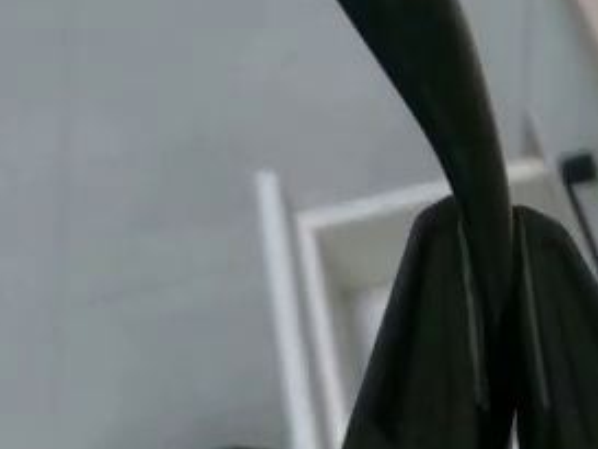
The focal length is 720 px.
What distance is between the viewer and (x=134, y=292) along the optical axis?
131.9cm

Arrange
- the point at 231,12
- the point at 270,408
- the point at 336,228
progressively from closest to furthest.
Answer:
the point at 336,228 < the point at 270,408 < the point at 231,12

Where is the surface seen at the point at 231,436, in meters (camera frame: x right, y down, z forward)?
(-0.101, 0.330, 1.142)

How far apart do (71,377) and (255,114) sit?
0.57 metres

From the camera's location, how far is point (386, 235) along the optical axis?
0.67m

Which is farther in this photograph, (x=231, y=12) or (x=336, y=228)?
(x=231, y=12)

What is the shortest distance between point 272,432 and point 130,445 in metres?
0.23

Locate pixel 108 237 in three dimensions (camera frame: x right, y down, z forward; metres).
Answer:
(-0.337, 0.025, 1.394)

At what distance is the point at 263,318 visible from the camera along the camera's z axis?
122.3cm

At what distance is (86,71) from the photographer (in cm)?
162.0

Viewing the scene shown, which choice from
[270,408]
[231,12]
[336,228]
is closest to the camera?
[336,228]

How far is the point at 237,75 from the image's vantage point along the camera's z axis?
4.900ft

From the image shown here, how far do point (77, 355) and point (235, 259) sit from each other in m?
0.31

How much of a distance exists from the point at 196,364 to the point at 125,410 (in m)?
0.13

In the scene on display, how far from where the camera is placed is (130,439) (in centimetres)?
119.0

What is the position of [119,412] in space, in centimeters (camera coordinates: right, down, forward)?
(-28.2, 30.5, 122.0)

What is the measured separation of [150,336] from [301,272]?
706mm

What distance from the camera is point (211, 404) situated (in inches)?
46.32

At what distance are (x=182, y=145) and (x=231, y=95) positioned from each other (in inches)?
5.44

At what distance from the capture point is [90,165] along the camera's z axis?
149.2cm

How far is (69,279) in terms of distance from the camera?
4.521 feet

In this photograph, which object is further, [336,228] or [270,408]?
[270,408]
